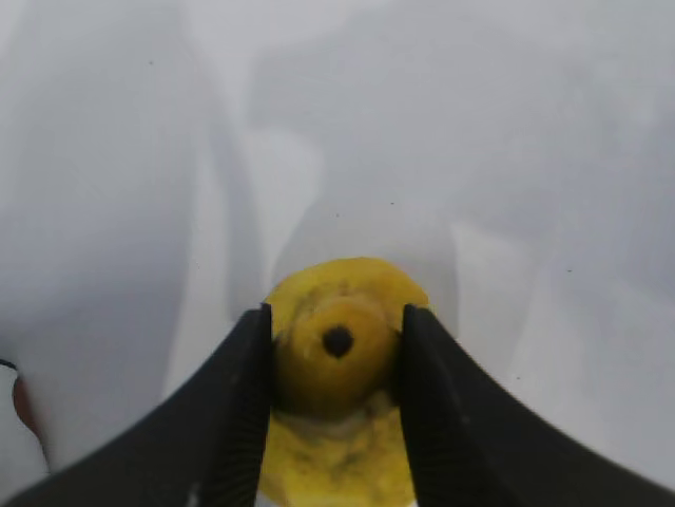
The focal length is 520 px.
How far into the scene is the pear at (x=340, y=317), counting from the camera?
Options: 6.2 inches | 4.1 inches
4.1 inches
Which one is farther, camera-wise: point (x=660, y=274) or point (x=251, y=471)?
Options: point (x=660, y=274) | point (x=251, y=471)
point (x=660, y=274)
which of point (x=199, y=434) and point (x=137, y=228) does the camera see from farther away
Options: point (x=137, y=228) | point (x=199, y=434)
point (x=137, y=228)
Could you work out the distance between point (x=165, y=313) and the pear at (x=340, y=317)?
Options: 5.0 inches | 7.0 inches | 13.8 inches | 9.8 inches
5.0 inches
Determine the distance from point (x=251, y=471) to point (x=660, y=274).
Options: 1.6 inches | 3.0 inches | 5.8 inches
5.8 inches
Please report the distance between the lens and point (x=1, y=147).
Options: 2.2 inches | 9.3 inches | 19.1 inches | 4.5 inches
9.3 inches
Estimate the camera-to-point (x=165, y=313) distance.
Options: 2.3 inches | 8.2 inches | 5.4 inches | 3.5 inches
8.2 inches
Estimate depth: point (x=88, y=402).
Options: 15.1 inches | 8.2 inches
8.2 inches
